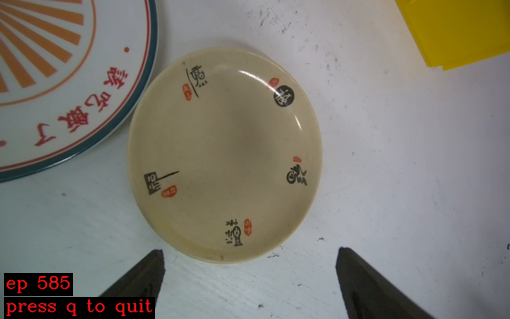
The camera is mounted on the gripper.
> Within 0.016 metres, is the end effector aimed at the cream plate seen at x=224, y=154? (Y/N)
N
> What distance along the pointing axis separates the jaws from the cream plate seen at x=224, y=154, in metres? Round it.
Looking down the gripper's axis, the fingertips are behind the cream plate seen at x=224, y=154 by 0.07 metres.
